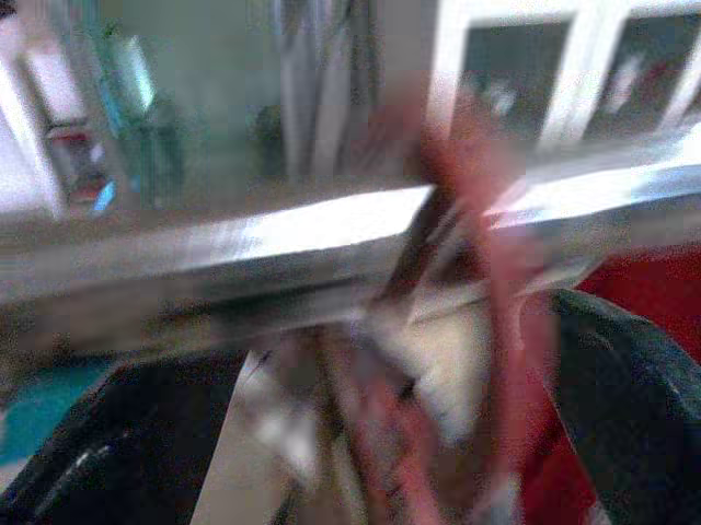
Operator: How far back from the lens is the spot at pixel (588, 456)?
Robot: about 3.1 inches
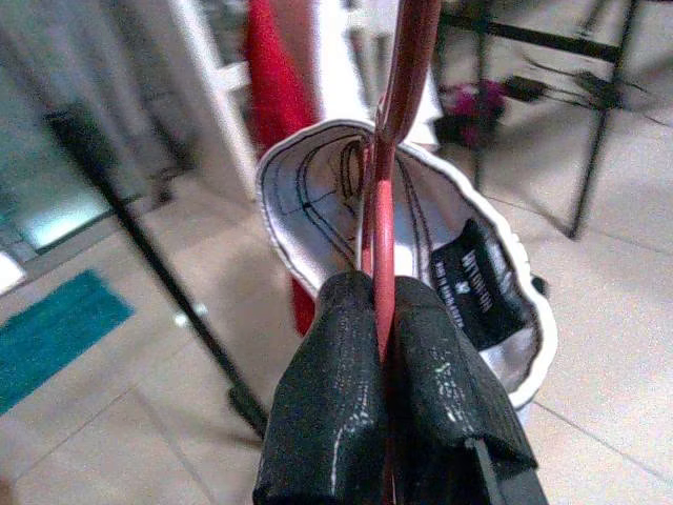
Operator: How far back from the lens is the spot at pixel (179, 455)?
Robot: about 34.2 inches
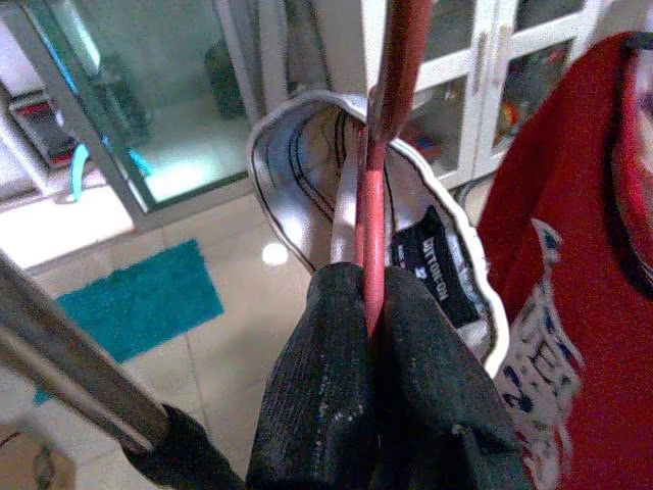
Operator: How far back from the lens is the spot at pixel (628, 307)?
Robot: about 9.9 inches
